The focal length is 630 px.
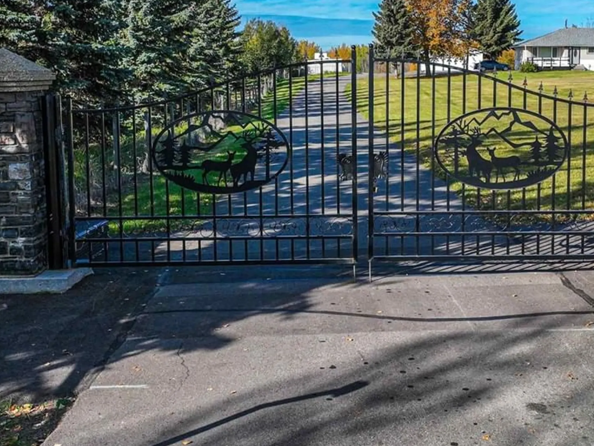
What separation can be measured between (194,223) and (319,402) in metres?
5.43

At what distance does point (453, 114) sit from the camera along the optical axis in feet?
61.6

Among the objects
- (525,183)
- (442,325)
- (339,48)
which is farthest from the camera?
(339,48)

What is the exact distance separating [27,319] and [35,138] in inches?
64.2

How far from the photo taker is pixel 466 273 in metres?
6.12

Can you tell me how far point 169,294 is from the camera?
5884 millimetres

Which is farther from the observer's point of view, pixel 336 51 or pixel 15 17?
pixel 15 17

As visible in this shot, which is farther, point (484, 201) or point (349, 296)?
point (484, 201)

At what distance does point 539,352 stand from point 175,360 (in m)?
2.52

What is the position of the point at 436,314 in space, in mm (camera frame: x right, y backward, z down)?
(1153, -5143, 738)

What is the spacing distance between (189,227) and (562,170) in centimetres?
790

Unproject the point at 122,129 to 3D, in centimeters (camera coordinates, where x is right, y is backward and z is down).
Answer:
(-433, -1634, -241)

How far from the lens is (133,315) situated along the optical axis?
5450 millimetres

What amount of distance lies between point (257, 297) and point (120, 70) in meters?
8.08

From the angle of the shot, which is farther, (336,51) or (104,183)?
(336,51)

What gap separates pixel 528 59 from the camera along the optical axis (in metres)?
56.4

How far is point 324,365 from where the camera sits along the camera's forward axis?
171 inches

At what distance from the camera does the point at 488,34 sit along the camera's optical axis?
51.8m

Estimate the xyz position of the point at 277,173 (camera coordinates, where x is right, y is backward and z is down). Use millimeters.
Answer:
(-175, -6313, -506)

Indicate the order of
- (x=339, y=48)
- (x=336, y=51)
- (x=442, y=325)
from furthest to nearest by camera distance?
(x=339, y=48)
(x=336, y=51)
(x=442, y=325)

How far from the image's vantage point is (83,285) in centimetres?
620

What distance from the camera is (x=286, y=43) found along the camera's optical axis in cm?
4376

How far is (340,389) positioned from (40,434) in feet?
5.52
